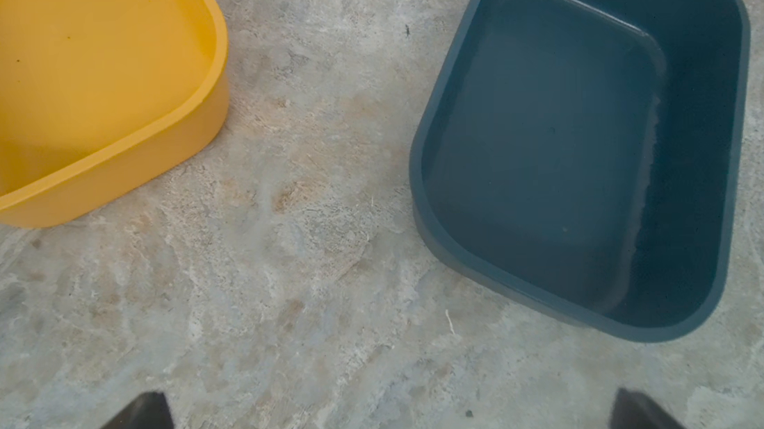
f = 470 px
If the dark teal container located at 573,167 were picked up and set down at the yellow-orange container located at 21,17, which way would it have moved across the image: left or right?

left

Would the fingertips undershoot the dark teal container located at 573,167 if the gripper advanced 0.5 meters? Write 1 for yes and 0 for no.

0

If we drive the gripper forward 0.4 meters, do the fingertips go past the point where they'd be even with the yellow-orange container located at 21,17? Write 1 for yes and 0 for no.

1

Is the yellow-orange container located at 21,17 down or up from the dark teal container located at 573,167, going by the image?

up

